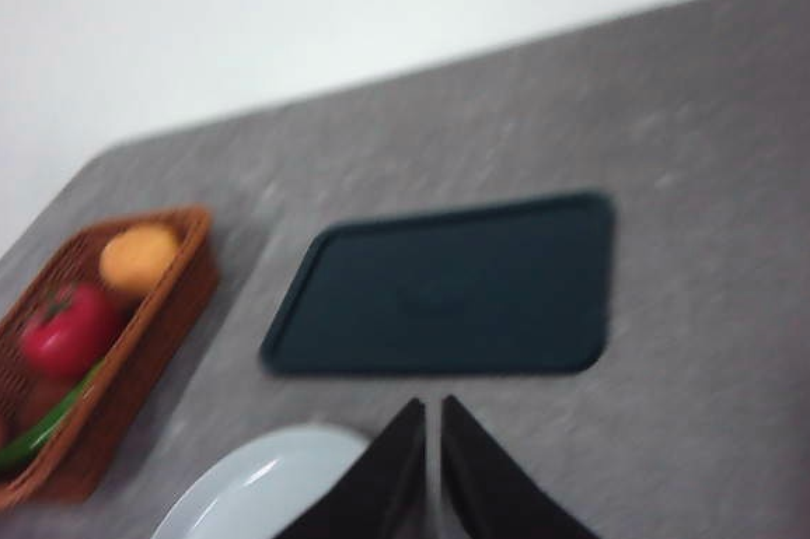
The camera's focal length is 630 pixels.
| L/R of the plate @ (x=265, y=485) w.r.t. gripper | Left. |
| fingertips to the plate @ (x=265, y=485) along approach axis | 22.4 centimeters. |
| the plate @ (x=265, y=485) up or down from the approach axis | Down. |
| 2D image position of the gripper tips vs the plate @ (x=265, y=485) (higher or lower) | Higher. |
